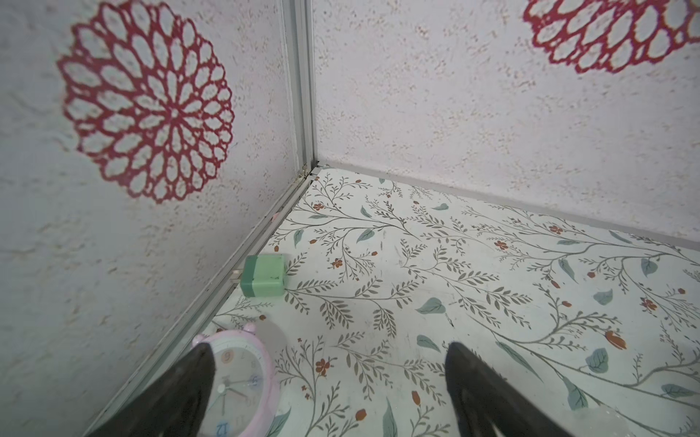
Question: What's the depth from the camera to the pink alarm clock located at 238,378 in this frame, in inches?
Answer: 7.9

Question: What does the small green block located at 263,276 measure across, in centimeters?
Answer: 5.0

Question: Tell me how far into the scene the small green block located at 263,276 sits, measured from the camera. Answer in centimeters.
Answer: 26.8

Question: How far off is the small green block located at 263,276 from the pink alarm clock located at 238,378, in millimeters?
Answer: 92

